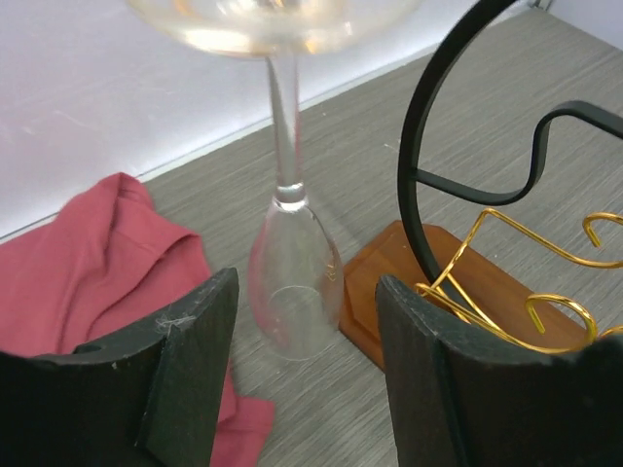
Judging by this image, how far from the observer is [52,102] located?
1.021ft

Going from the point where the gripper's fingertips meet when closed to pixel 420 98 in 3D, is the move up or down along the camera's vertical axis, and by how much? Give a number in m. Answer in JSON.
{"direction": "up", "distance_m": 0.090}

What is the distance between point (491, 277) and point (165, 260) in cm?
27.4

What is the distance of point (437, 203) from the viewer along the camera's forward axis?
1.246 ft

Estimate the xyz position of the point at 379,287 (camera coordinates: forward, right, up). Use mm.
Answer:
(141, 25, -19)

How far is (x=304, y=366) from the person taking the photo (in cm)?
29.1

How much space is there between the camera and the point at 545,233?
36.4cm

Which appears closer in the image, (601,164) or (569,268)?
(569,268)

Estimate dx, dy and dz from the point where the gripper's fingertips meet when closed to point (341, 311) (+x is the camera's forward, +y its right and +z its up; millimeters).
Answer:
(154, 25, -44)

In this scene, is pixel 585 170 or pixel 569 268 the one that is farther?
pixel 585 170

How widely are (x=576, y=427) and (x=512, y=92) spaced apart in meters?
0.533

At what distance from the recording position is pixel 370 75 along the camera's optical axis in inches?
19.53

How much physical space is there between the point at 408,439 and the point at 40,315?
285mm

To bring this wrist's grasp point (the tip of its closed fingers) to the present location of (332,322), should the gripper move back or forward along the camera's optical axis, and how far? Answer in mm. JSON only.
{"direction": "forward", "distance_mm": 150}

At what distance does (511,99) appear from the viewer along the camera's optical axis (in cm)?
47.4

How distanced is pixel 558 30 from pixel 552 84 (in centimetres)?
14.4

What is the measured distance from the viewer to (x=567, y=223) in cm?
37.0

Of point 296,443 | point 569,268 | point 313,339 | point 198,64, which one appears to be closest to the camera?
point 296,443

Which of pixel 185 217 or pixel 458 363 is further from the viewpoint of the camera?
pixel 185 217

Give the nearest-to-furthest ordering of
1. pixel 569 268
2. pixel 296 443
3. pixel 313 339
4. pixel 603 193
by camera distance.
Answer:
pixel 296 443, pixel 313 339, pixel 569 268, pixel 603 193

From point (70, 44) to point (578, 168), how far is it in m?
0.497

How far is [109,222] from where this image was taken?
33.0cm

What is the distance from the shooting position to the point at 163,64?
1.134 ft

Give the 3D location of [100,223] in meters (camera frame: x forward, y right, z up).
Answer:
(0.326, -0.182, 0.010)

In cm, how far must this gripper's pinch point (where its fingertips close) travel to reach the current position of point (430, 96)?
12.2

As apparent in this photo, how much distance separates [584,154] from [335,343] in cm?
35.9

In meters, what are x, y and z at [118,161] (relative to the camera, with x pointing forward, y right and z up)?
(0.385, -0.197, 0.075)
